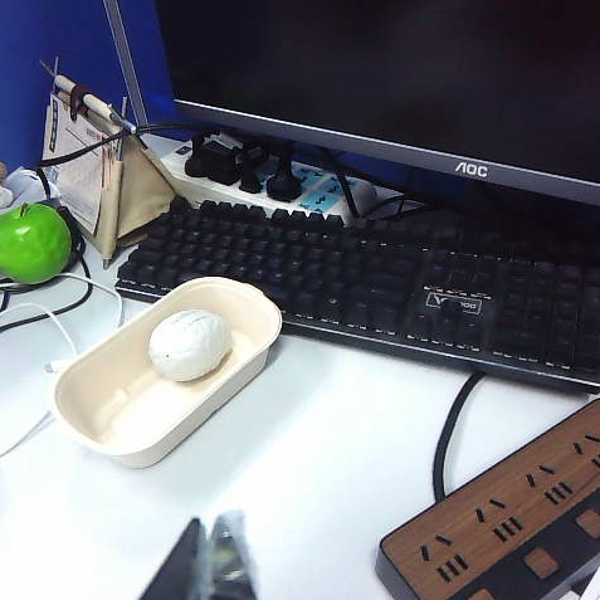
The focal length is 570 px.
<question>If the photo were rotated 180 degrees, which side would the white ball end up on, left or right?</question>
<answer>right</answer>
<question>In the camera image, is it false that the dark power strip isn't on the white ball's left?</question>
<answer>no</answer>
<question>Trimming the image from the top edge downward, which of the white ball or the dark power strip stays visible longer?</question>
<answer>the dark power strip</answer>
